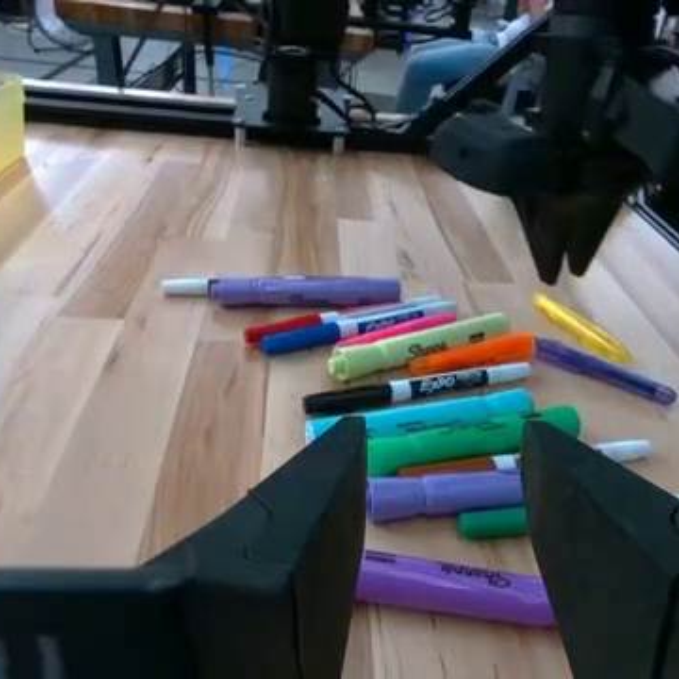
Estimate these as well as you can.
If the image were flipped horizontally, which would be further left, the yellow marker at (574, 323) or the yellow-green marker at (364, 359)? The yellow marker
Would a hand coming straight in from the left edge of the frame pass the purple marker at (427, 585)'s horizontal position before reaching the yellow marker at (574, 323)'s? Yes
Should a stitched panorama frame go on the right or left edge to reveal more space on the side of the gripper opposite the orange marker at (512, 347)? Left
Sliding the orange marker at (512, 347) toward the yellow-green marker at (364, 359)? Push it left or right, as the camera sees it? Left
